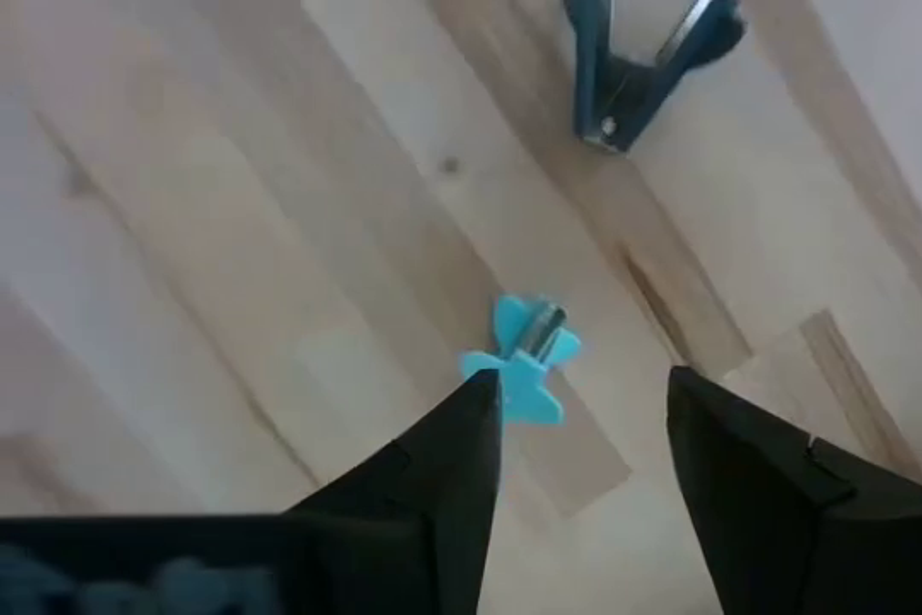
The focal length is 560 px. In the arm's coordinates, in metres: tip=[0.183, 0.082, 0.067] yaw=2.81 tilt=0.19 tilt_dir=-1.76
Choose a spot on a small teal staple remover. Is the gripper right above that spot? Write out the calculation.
Small teal staple remover: at (525, 349)
Going straight down, the gripper lands at: (582, 319)
Error right in the picture: about -0.019 m
Error up in the picture: about -0.010 m
Picture right, in the arm's axes = (cos(yaw), sin(yaw)) = (cos(2.81), sin(2.81)) = (-0.946, 0.326)
Picture up, in the arm's axes = (-sin(yaw), cos(yaw)) = (-0.326, -0.946)
Move = error right * picture right + error up * picture up = -0.019 * (-0.946, 0.326) + (-0.010) * (-0.326, -0.946) = (0.021, 0.003) m
Target = tip + move = (0.183, 0.082) + (0.021, 0.003) = (0.204, 0.085) m
Distance to move = sqrt(0.021^2 + 0.003^2) = 0.021 m
Lined up (within 0.02 m)? 0.021 >= 0.02, so no
